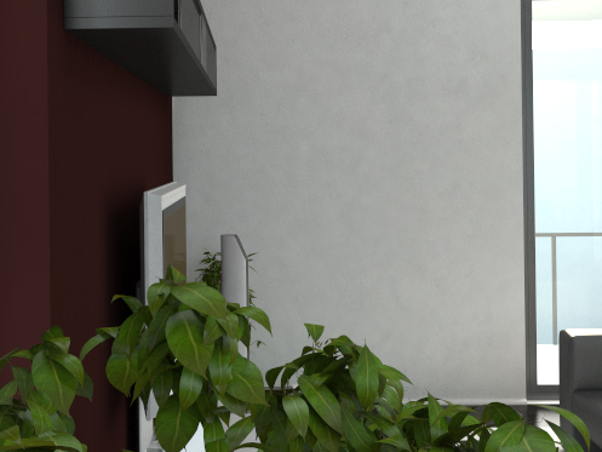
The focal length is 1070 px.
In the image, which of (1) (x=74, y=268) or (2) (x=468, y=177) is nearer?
(1) (x=74, y=268)

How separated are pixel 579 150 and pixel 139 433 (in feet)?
13.0

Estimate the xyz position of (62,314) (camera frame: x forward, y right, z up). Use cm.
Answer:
(289, -65, -24)

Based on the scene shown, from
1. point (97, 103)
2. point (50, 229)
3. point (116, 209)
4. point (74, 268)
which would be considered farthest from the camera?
point (116, 209)

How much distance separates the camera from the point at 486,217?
704cm

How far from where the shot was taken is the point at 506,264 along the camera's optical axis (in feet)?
23.2

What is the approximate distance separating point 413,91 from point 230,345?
6.03m

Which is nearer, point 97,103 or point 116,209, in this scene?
point 97,103

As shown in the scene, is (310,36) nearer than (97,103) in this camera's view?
No

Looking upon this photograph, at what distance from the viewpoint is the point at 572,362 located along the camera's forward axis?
579cm

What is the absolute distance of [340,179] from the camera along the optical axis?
6981 millimetres

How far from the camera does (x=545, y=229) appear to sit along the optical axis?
7.17m

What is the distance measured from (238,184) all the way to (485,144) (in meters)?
1.61

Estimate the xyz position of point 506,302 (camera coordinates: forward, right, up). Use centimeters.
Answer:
(708, 131, -48)

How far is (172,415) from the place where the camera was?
1.16 meters

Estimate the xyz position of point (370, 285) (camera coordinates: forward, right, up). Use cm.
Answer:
(704, 44, -38)

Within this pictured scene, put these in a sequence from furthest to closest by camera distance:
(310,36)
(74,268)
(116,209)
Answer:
(310,36) > (116,209) > (74,268)

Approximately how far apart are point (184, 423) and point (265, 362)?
592 cm

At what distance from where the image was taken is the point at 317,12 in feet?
22.6

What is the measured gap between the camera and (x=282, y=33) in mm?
6899

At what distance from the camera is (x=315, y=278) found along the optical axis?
7.02 metres

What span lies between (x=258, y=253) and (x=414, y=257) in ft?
3.30

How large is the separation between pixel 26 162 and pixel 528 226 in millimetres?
4975
